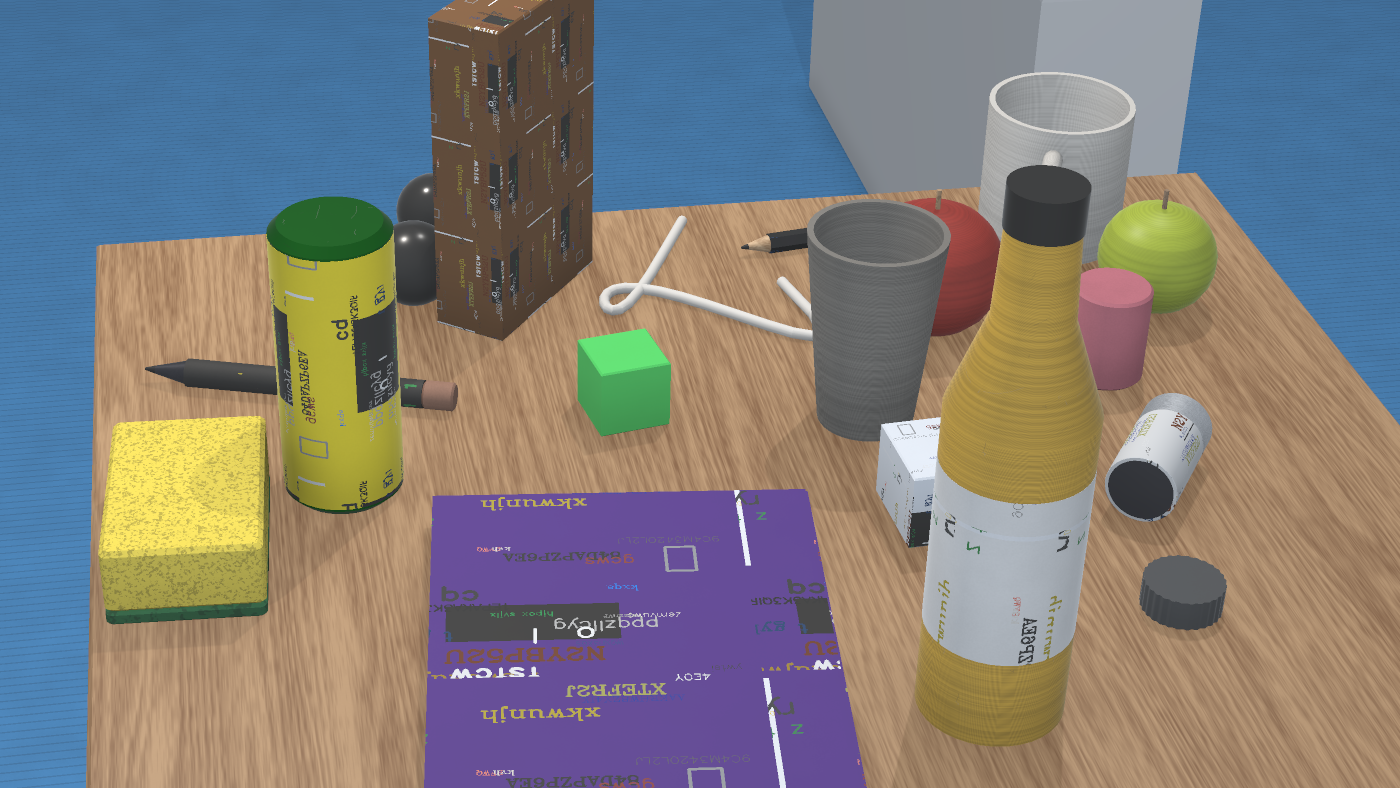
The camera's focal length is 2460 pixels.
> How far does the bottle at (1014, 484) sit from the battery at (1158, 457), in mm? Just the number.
205
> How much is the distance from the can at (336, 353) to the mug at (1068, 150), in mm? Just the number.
423
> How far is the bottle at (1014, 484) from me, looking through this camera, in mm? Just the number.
897
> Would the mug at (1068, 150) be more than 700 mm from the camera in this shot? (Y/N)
Y
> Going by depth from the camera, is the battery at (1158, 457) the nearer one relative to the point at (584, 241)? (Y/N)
Y
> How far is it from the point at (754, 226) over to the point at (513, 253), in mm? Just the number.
175
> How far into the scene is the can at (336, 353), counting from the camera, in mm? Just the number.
1036
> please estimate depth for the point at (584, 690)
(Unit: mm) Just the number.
964
